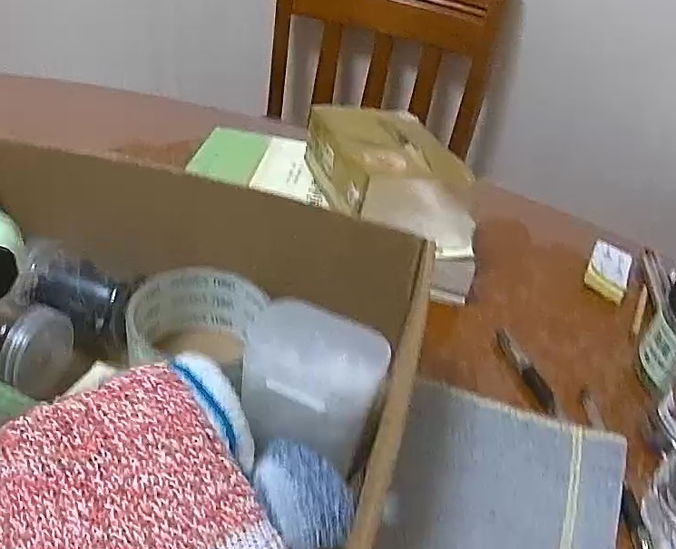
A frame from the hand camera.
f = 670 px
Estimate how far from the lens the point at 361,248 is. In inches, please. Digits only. 14.3
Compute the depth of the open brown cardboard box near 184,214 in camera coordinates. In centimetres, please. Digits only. 37.8
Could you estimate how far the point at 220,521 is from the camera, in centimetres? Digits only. 11.2
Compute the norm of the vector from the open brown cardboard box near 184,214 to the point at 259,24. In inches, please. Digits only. 36.7
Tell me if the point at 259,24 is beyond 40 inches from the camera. yep
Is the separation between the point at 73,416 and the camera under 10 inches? yep
